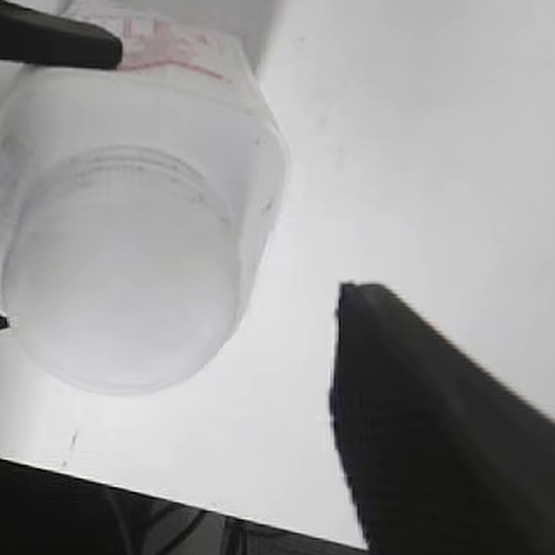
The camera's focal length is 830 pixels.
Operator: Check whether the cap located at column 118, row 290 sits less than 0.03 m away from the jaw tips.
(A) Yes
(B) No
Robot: A
